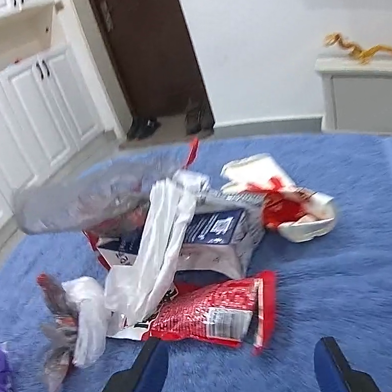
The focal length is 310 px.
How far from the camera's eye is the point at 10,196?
174.5 centimetres

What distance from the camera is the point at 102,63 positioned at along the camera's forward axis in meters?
2.28

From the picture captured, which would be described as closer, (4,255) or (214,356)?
(214,356)

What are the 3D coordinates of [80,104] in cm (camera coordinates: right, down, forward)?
(-92.2, -75.8, 230.3)

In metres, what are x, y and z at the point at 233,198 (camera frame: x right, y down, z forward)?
(0.028, 0.002, 0.238)

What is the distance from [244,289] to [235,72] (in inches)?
58.08

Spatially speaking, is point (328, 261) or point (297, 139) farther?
point (297, 139)

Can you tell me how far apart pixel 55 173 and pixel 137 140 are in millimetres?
635

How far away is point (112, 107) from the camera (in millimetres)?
2418

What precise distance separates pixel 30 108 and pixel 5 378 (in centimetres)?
207.2

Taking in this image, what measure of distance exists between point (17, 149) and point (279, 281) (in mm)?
2037

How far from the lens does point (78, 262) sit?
1.128 ft

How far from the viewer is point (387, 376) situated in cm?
13.5

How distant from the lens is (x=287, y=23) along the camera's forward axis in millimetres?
1237

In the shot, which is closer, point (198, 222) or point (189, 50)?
point (198, 222)

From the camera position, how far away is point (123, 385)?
0.08 meters

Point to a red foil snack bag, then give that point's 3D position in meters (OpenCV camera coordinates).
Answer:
(218,313), at (0.014, 0.077, 0.196)

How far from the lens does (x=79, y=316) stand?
0.23 m
